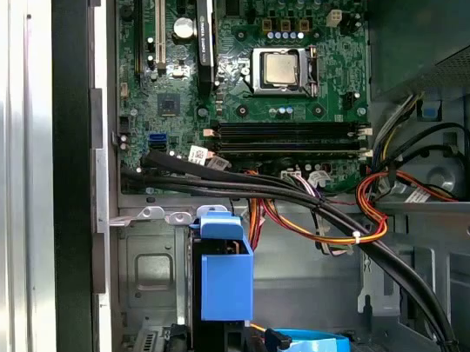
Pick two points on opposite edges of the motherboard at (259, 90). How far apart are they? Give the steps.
Physical size: about 24.3 cm
Endpoints: (118, 90), (366, 90)
Apparent size = 366 - 118 = 248 px
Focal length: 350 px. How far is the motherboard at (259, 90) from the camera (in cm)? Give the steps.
Depth = focal length * physical size / apparent size = 350 * 24.3 / 248 = 34.3 cm
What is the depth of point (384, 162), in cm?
32.4
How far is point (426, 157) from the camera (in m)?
0.348
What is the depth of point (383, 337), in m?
0.321
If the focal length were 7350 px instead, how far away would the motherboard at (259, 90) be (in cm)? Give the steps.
Depth = focal length * physical size / apparent size = 7350 * 24.3 / 248 = 720.2 cm
